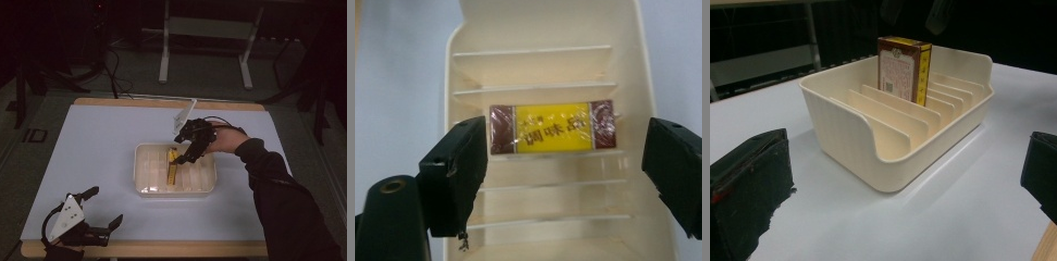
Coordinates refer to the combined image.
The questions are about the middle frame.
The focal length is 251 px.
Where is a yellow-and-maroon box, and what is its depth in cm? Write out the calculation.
Location: (551, 128)
Edge pixels: (491, 129), (613, 124)
Span in the image = √((613 - 491)² + (129 - 124)²) = 122 px
Real span ≈ 5.7 cm
Depth = focal length × real span / span in the image = 251 × 5.7 / 122 = 11.7 cm
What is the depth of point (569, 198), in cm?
23.0
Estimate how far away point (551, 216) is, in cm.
22.6
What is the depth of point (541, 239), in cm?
22.3
